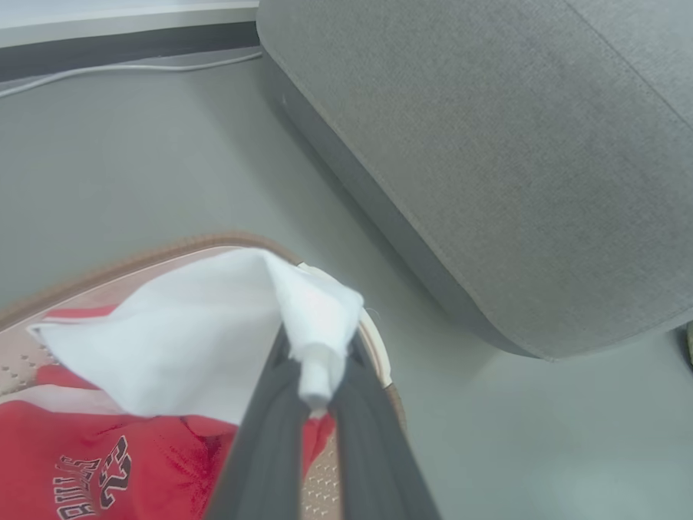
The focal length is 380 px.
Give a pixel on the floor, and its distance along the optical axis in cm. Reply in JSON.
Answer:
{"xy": [64, 180], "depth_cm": 42.3}

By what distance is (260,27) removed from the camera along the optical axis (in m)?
0.446

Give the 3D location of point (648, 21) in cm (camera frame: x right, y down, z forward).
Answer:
(22.5, -17.7, 28.3)

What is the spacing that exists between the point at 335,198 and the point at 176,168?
0.745ft

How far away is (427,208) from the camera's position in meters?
0.379

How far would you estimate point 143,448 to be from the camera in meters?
0.217

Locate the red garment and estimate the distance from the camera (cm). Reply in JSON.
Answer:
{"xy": [86, 463], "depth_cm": 21.5}

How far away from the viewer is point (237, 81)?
635 millimetres

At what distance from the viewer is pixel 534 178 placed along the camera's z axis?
0.301 m

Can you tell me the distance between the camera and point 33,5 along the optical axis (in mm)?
425

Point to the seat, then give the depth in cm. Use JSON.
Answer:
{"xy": [523, 157], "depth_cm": 30.1}

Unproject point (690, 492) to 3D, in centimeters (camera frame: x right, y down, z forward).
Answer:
(52.9, 35.6, 54.7)

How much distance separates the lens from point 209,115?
569 mm

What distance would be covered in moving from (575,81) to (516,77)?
4.1 centimetres

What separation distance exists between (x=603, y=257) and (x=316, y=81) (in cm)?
32.5

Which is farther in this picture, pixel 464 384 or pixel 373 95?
pixel 464 384

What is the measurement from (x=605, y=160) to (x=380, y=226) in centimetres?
22.3

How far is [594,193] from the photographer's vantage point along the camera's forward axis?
0.281m

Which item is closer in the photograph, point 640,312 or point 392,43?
point 640,312

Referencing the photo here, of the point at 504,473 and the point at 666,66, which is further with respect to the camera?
the point at 504,473
